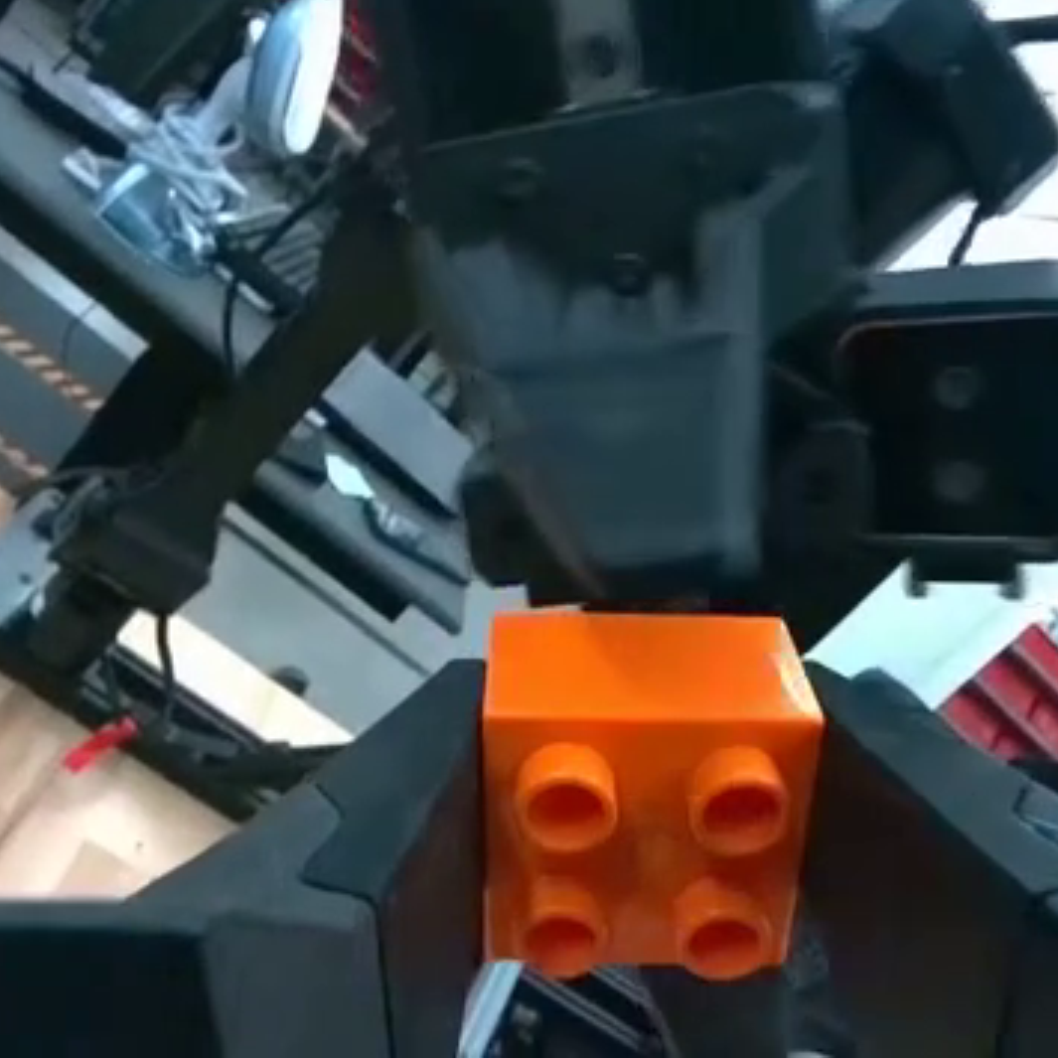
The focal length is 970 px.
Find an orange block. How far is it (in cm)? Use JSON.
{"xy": [648, 791], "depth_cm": 8.7}
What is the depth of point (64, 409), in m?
2.623
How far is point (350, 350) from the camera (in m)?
0.548
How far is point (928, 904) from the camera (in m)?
0.070
